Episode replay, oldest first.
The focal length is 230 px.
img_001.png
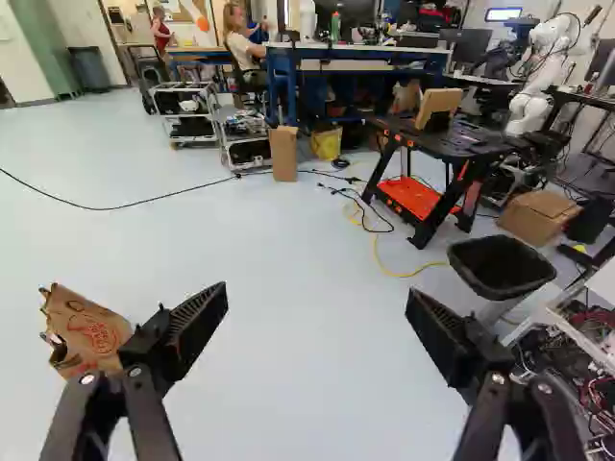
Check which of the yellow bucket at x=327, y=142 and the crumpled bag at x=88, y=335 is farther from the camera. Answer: the yellow bucket
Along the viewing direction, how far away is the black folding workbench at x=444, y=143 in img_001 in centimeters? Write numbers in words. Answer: one hundred thirty centimetres
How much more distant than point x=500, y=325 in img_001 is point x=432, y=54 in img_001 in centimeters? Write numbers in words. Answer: one hundred twenty-two centimetres
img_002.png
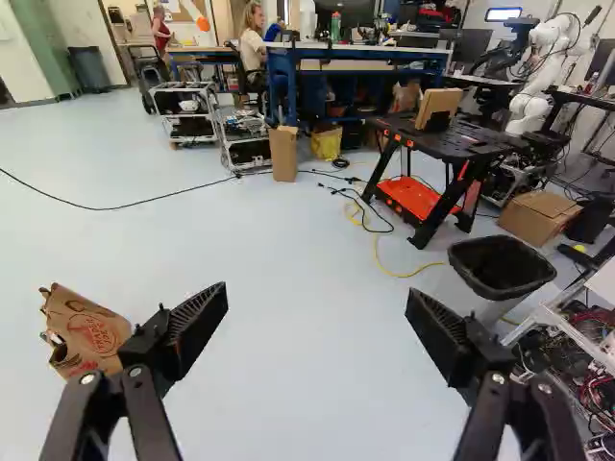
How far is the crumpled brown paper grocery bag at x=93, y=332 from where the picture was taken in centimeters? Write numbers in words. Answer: eighty-five centimetres
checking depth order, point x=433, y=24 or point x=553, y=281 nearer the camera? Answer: point x=553, y=281
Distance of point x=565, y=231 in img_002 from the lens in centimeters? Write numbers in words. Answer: one hundred seventy-two centimetres
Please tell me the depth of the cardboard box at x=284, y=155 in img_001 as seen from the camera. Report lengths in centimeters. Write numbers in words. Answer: two hundred sixteen centimetres
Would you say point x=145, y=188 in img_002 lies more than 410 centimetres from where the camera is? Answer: no
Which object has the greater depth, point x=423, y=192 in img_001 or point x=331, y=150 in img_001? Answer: point x=331, y=150 in img_001
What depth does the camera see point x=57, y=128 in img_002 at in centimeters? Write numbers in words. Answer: three hundred forty-four centimetres
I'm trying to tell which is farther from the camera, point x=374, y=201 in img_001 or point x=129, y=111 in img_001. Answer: point x=129, y=111 in img_001
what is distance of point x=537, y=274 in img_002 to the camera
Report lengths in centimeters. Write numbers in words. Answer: ninety-four centimetres
